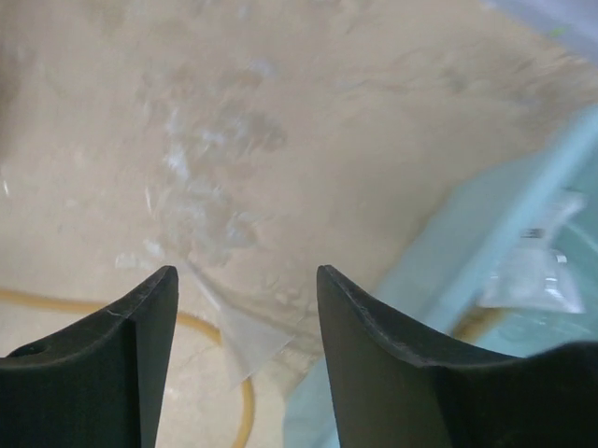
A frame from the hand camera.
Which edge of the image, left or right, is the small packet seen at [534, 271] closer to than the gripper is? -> right
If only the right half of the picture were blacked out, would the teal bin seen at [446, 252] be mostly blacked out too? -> yes
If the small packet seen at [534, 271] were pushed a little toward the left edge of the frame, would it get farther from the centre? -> no
